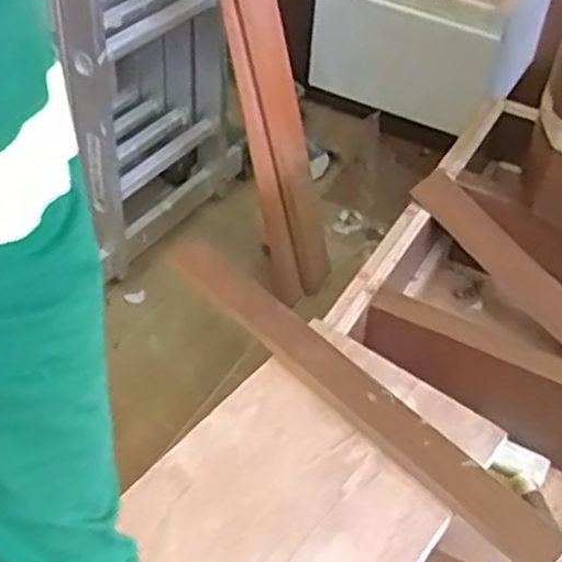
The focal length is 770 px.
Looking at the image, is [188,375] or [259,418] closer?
[259,418]

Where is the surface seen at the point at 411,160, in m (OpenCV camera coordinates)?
(0.312, -0.286, 1.816)

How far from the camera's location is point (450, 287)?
3.929 ft

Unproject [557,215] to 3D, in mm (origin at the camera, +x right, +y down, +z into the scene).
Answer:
(384, -91, 1055)

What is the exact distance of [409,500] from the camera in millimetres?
728

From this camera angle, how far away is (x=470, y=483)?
0.727 metres

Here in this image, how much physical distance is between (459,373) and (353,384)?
0.703 ft

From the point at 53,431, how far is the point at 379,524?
40.7cm

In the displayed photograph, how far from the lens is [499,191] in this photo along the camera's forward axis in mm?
1119

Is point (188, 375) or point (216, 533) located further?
point (188, 375)

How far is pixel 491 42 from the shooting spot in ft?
3.989

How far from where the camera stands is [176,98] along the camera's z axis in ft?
5.084

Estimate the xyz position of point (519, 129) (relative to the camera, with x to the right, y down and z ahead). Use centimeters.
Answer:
(40.5, -25.6, 128.8)

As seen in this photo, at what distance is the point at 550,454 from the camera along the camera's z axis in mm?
950

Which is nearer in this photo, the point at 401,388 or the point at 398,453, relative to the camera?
the point at 398,453

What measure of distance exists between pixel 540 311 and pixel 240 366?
1.687 feet

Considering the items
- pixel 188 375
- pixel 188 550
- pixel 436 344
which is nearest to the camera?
pixel 188 550

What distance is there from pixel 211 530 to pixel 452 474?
23.3 centimetres

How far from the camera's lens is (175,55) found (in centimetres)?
151.2

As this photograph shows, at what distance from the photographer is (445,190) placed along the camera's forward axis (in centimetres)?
111.9

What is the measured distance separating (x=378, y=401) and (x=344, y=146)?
1101 millimetres

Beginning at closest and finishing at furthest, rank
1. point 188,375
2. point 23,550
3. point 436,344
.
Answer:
1. point 23,550
2. point 436,344
3. point 188,375

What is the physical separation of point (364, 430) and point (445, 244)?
48.8cm
